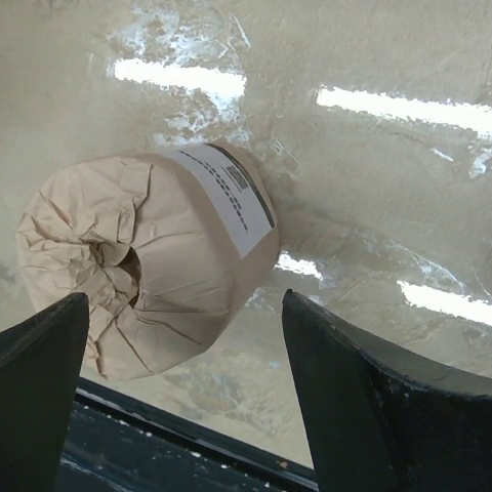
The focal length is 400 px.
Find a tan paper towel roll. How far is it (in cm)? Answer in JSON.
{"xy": [166, 236], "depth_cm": 16.1}
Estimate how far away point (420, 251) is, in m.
0.234
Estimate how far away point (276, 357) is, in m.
0.280
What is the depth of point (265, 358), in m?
0.283
